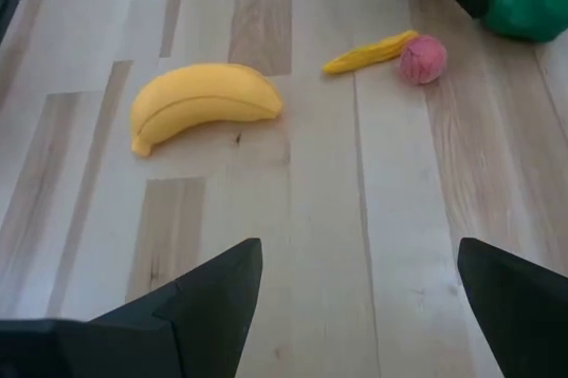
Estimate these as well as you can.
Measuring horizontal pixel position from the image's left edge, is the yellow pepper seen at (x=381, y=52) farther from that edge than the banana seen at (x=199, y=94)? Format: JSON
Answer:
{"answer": "yes"}
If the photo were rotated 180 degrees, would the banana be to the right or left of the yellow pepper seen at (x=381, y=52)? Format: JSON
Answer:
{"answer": "right"}
